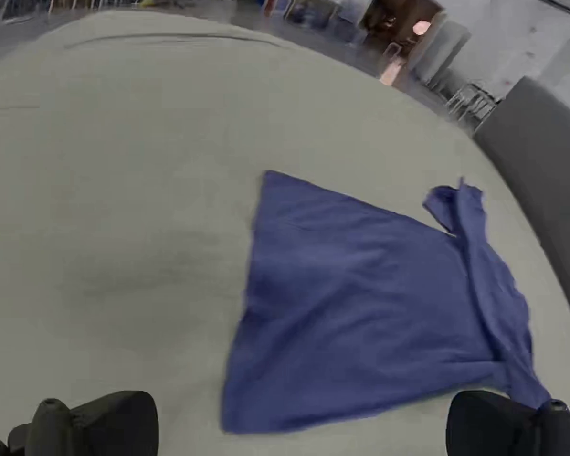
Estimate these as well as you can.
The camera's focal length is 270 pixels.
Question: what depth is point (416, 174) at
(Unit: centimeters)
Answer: about 57.8 centimetres

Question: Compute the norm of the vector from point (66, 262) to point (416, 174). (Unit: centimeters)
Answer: about 65.4 centimetres

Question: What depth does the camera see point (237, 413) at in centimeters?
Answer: about 18.8 centimetres

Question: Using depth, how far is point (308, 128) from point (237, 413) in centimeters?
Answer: about 48.5 centimetres

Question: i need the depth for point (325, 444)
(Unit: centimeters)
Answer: about 19.0 centimetres

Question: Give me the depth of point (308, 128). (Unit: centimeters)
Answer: about 51.5 centimetres

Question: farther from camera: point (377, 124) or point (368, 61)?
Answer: point (368, 61)

